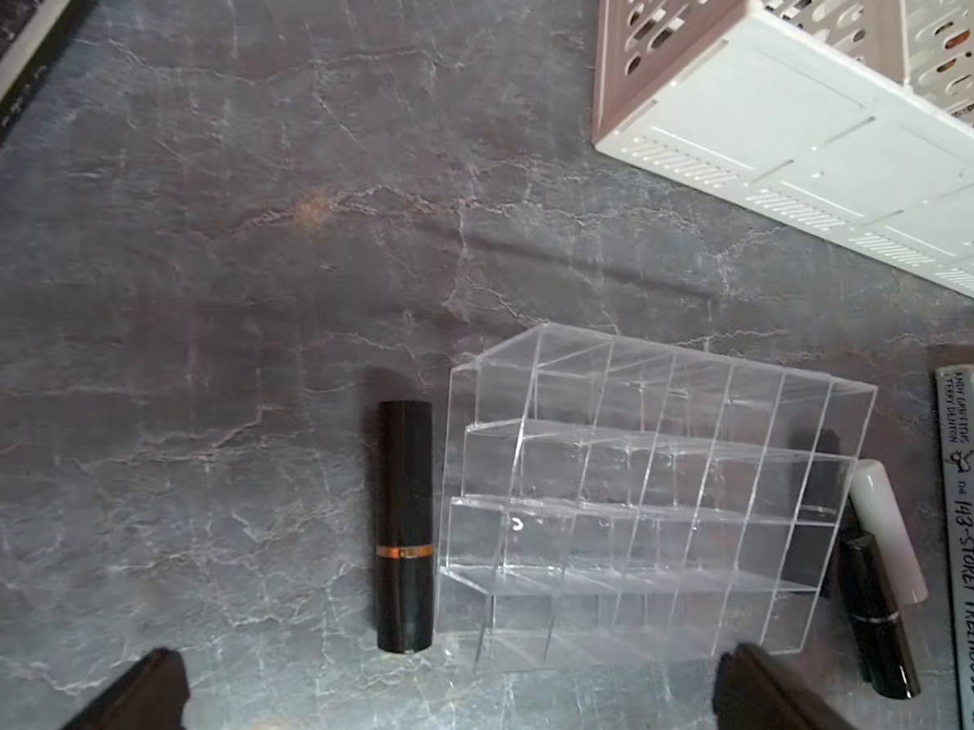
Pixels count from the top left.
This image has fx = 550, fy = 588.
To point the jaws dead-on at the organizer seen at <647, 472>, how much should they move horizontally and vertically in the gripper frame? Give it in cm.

Move 8.8 cm right and 6.7 cm down.

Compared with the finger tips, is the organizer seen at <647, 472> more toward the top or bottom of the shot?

The organizer seen at <647, 472> is nearer the top of the shot than the finger tips.

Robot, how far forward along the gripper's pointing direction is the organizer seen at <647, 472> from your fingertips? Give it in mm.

Something like 139 mm.

